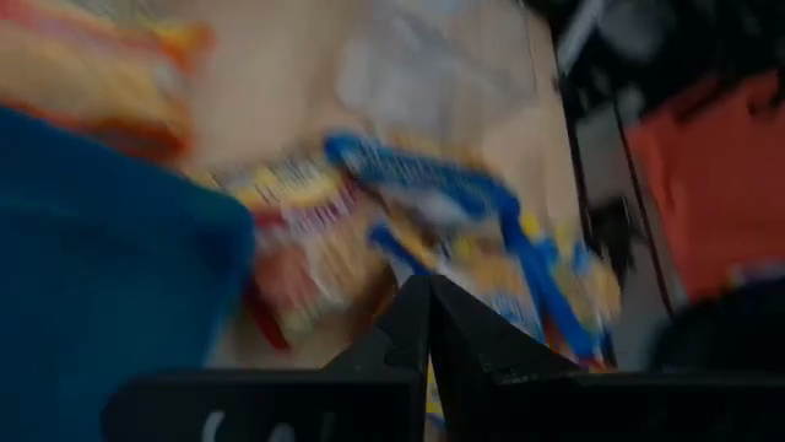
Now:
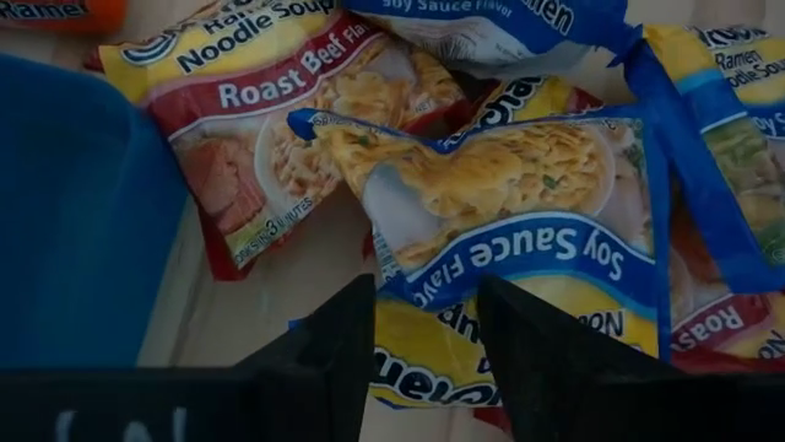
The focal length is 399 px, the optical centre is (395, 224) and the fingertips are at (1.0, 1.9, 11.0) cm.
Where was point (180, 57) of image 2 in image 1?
[261, 190]
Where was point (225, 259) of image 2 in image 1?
[278, 337]
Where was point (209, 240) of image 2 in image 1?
[266, 323]
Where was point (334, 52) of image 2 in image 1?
[350, 201]
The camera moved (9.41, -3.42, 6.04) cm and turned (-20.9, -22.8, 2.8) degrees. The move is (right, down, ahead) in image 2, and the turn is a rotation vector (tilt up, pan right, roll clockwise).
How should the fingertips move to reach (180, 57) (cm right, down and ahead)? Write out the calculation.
Match in image 1: (261, 190)
Lens distortion: small
With the camera's turn undone = (261, 190) rotated by (20.9, 22.8, -2.8) degrees = (416, 39)
Disparity in x = 416 - 180 = 236 px
Pixels from centre = 416 - 395 = 21 px
Depth = (focal length * move right - pixels from centre * move ahead) / disparity = (399 * 9.41 - 21 * 6.04) / 236 = (3754.59 - 126.84) / 236 = 3627.75 / 236 = 15.4 cm
Right of the camera = (x - centre x) * depth / focal length = (180 - 395) * 15.4 / 399 = -8.3 cm
Down from the camera = (y - centre y) * depth / focal length = (57 - 224) * 15.4 / 399 = -6.4 cm
From the fingertips = (right, down, depth) - fingertips = (-8.3, -6.4, 15.4) - (1.0, 1.9, 11.0) = (-9.3, -8.3, 4.4) cm
Between the fingers? no
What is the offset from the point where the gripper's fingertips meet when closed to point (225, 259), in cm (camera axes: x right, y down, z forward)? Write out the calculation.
Match in image 1: (278, 337)
Lens distortion: small
With the camera's turn undone = (278, 337) rotated by (20.9, 22.8, -2.8) degrees = (445, 187)
Disparity in x = 445 - 225 = 220 px
Pixels from centre = 445 - 395 = 50 px
Depth = (focal length * move right - pixels from centre * move ahead) / disparity = (399 * 9.41 - 50 * 6.04) / 220 = (3754.59 - 302) / 220 = 3452.59 / 220 = 15.7 cm
Right of the camera = (x - centre x) * depth / focal length = (225 - 395) * 15.7 / 399 = -6.7 cm
Down from the camera = (y - centre y) * depth / focal length = (259 - 224) * 15.7 / 399 = 1.4 cm
From the fingertips = (right, down, depth) - fingertips = (-6.7, 1.4, 15.7) - (1.0, 1.9, 11.0) = (-7.7, -0.5, 4.7) cm
Between the fingers? no
